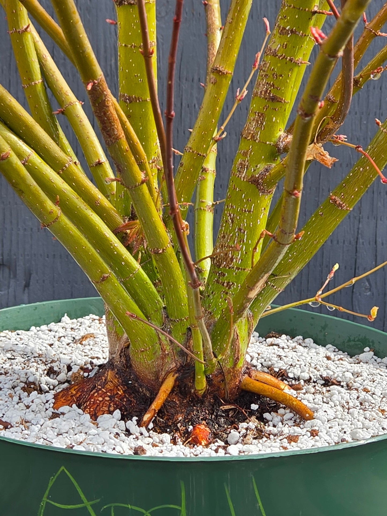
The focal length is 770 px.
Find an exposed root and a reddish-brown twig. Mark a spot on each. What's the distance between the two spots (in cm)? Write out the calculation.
Exposed root: at (96, 395), depth ≈ 59.4 cm
Reddish-brown twig: at (164, 334), depth ≈ 52.2 cm
Difference in the image plane ≈ 7.7 cm
Depth difference = 59.4 - 52.2 = 7.2 cm
Straight-line distance = √(difference in the image plane² + depth difference²) = √(7.7² + 7.2²) = 10.5 cm
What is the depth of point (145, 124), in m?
0.575
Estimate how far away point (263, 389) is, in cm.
60.1
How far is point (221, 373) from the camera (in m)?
0.587
